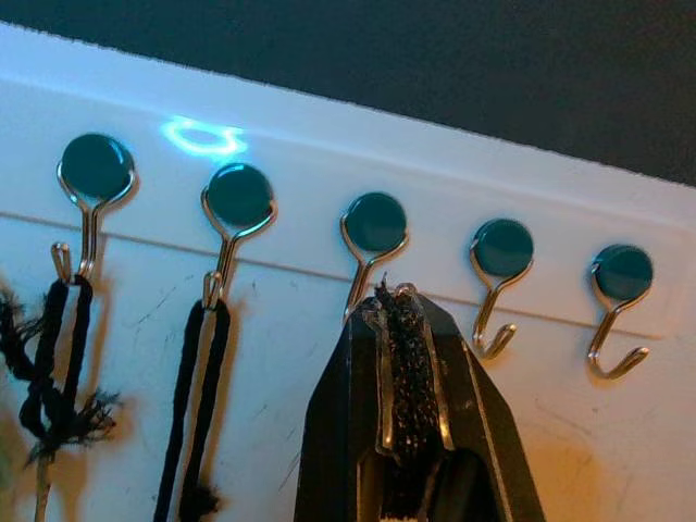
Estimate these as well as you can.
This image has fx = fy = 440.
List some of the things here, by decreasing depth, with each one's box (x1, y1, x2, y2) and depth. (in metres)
1. metal hook: [587, 263, 649, 380], 0.142 m
2. metal hook: [470, 240, 533, 359], 0.139 m
3. metal hook: [340, 212, 409, 323], 0.134 m
4. metal hook: [201, 187, 277, 311], 0.131 m
5. metal hook: [51, 162, 135, 284], 0.124 m

